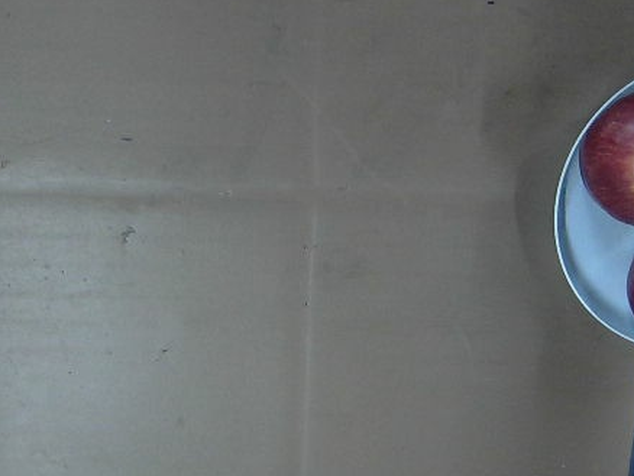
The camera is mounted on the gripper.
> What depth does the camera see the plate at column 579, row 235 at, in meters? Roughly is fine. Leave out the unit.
0.44
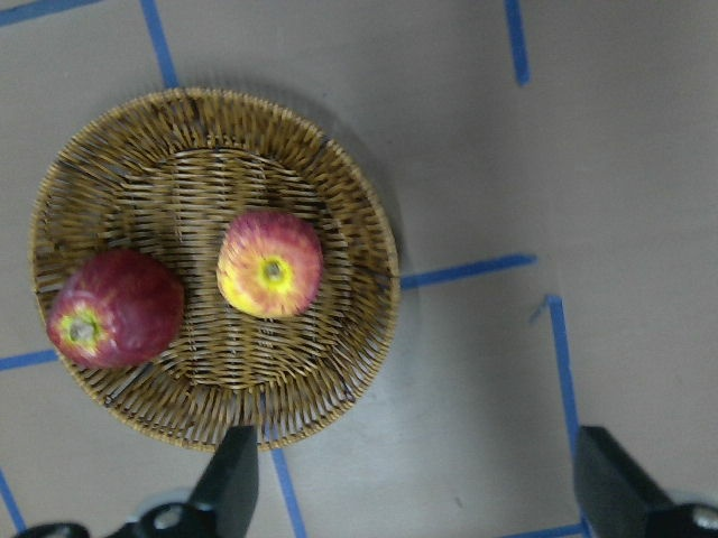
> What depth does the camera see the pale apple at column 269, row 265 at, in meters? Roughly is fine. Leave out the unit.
0.33
